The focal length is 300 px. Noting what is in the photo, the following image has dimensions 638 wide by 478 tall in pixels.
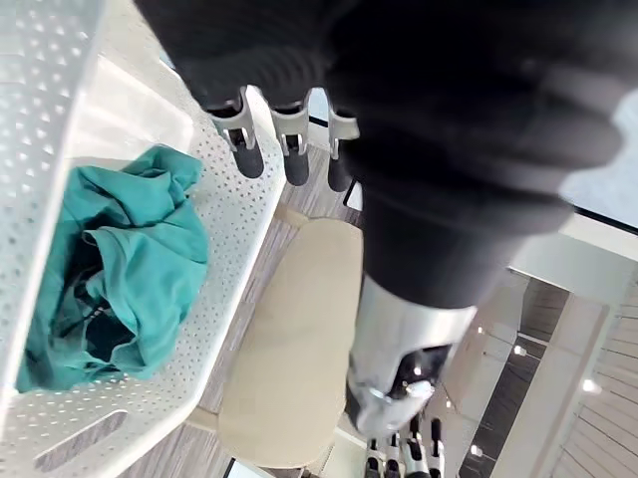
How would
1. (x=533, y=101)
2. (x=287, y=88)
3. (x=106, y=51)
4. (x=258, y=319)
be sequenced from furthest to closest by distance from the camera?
(x=258, y=319) > (x=106, y=51) > (x=287, y=88) > (x=533, y=101)

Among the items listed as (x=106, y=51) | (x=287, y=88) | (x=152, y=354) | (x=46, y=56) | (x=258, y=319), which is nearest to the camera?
(x=287, y=88)

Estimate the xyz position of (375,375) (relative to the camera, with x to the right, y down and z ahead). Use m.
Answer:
(0.013, 0.034, 0.079)

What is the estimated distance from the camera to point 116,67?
232 millimetres

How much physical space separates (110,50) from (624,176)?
532 mm

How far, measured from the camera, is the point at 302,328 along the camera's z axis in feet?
1.382

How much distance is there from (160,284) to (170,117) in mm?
169

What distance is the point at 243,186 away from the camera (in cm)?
34.9

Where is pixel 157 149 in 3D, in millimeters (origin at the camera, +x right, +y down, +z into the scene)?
(-175, -101, 310)

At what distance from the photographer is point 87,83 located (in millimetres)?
139

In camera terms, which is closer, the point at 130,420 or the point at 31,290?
the point at 31,290

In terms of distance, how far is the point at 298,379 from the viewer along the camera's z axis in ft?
1.376

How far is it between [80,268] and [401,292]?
30.0cm

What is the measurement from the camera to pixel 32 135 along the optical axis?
138mm

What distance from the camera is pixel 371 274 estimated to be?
7.0cm

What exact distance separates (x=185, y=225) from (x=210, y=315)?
0.122 m

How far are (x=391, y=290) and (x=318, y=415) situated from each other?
0.425 meters

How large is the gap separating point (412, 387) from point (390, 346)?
0.58 inches

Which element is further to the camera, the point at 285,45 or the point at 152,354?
the point at 152,354

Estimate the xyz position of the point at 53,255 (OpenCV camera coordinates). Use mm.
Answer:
(-221, 6, 242)

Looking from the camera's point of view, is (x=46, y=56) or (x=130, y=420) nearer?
(x=46, y=56)

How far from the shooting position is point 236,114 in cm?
10.8

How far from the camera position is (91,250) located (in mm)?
264
